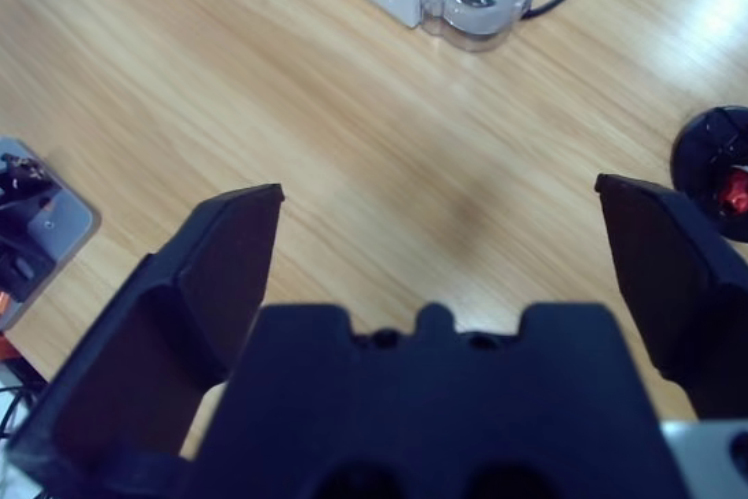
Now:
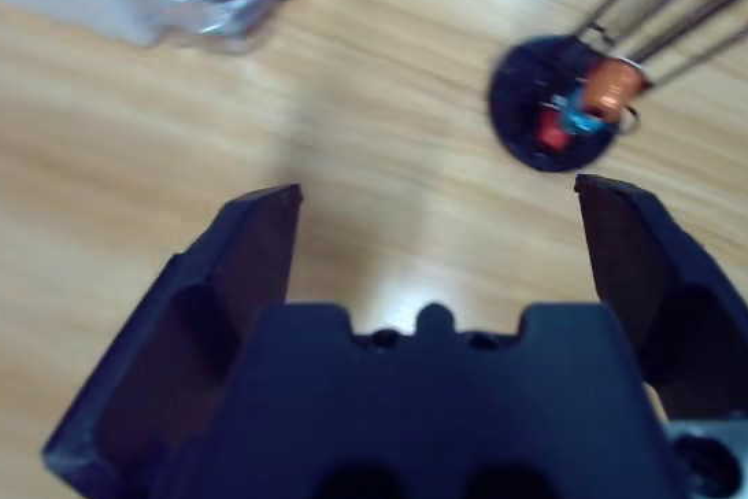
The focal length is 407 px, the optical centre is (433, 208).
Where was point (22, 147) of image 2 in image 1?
[292, 73]
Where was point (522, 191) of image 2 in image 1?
hidden
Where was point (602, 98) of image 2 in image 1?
out of view
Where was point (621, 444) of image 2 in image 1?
on the gripper
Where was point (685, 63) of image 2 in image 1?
out of view
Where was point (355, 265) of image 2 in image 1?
[510, 250]
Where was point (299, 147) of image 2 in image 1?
[494, 137]
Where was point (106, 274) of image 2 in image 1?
[318, 187]
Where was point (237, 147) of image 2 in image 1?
[446, 122]
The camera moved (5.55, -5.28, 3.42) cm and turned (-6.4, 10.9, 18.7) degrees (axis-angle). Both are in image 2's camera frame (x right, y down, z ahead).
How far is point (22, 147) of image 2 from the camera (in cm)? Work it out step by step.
Match in image 1: (292, 73)
Lens distortion: too large to triangulate
Depth by eye: about 25.4 cm
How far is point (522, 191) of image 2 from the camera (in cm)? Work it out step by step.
Match in image 1: hidden, so can't triangulate
Depth by eye: about 31.0 cm
